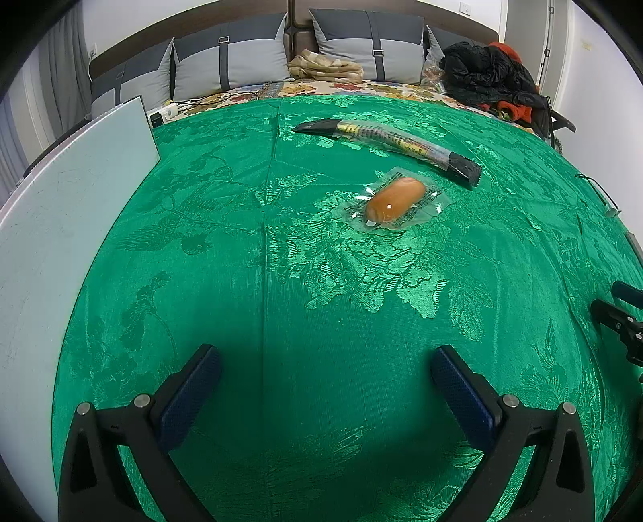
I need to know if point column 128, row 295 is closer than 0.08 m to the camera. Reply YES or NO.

NO

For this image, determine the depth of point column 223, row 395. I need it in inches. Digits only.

4.0

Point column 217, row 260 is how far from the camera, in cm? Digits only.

15.0

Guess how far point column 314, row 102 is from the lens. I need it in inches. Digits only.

14.0

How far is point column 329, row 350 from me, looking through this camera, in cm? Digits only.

11.7

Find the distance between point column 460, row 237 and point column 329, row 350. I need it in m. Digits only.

0.126

